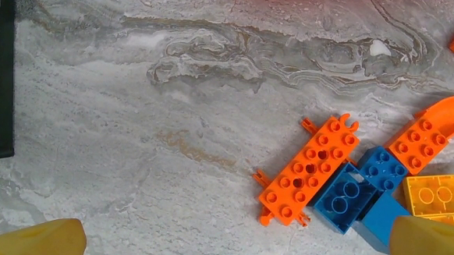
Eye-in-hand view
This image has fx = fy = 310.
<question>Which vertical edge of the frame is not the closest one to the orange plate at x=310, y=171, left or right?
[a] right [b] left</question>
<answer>b</answer>
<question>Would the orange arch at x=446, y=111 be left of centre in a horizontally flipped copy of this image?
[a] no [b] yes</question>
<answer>b</answer>
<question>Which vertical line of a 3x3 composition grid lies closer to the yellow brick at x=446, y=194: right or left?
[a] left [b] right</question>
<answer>b</answer>
